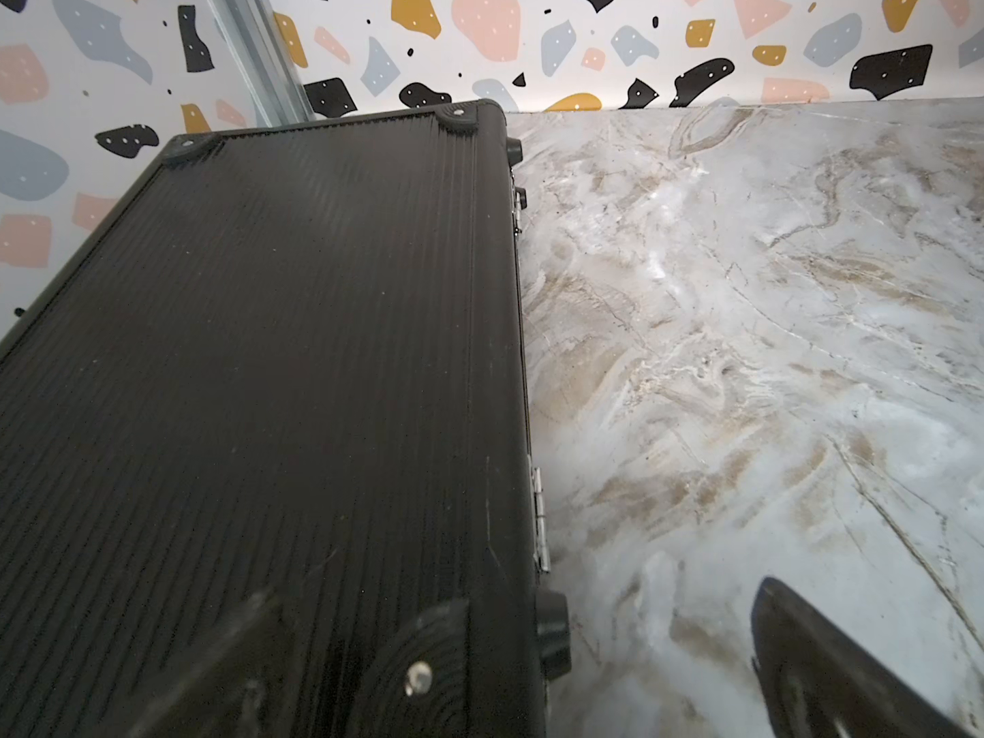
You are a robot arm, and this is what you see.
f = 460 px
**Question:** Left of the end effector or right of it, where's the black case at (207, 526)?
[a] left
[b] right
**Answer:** a

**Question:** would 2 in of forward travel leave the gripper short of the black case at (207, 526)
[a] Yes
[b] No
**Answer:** b

